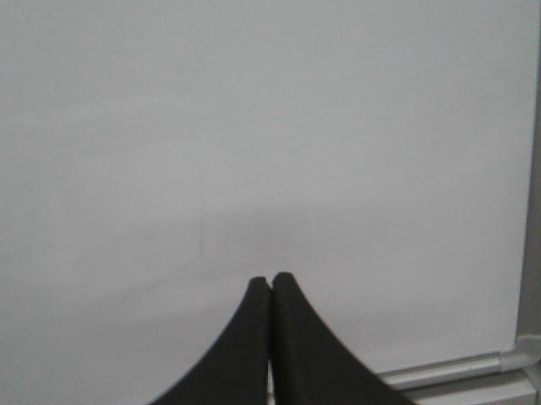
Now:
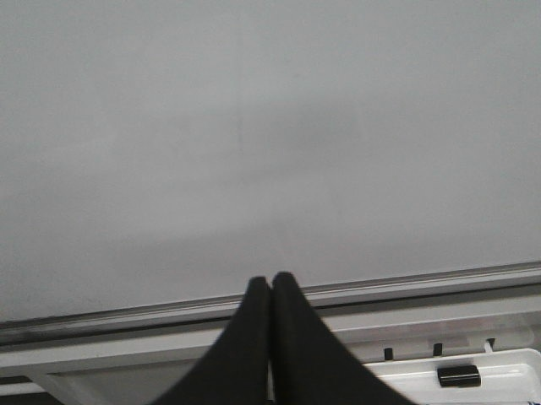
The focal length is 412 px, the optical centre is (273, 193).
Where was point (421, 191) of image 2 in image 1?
[350, 306]
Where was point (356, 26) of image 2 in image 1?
[281, 183]
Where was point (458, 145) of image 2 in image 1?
[373, 267]
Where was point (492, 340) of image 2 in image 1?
out of view
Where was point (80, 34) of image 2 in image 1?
[65, 193]
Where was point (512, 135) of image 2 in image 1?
[413, 258]
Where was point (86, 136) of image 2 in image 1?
[60, 271]
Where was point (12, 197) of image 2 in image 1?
out of view
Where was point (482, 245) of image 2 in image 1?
[410, 352]
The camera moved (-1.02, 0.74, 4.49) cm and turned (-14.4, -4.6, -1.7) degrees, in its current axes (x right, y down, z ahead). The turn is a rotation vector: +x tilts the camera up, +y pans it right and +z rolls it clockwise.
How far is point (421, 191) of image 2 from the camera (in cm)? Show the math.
Match in image 1: (350, 306)
Lens distortion: small
Corrected for the turn = (350, 306) rotated by (14.4, 4.6, 1.7) degrees = (380, 203)
Shift in x = 380 − 421 = -41 px
Pixels from centre = 380 − 273 = 107 px
Depth = (focal length × move right − pixels from centre × move ahead) ÷ shift = (412 × (-1.02) − 107 × 4.49) ÷ (-41) = (-420.24 − 480.43) ÷ (-41) = -900.67 ÷ (-41) = 22.0 cm
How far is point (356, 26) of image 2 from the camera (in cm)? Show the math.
Match in image 1: (281, 183)
Lens distortion: small
Corrected for the turn = (281, 183) rotated by (14.4, 4.6, 1.7) degrees = (317, 77)
Shift in y = 77 − 26 = 51 px
Pixels from centre = 77 − 193 = -116 px
Depth = (focal length × move down − pixels from centre × move ahead) ÷ shift = (412 × 0.74 − (-116) × 4.49) ÷ 51 = (304.88 − (-520.84)) ÷ 51 = 825.72 ÷ 51 = 16.2 cm
